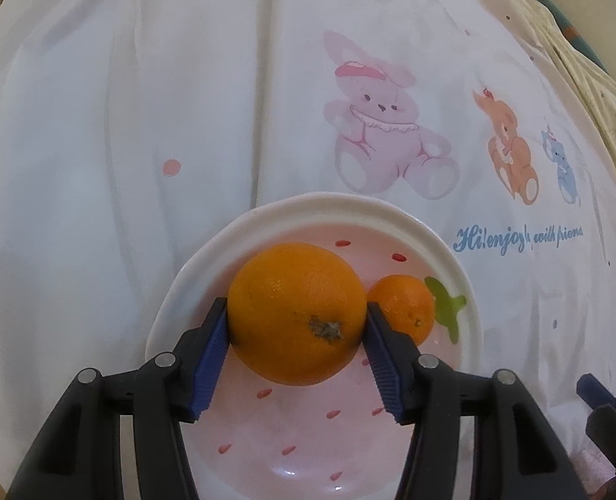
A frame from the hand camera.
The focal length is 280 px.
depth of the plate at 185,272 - 4.6 in
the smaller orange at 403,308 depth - 5.4 in
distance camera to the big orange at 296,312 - 3.8 in
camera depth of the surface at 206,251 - 4.7 in
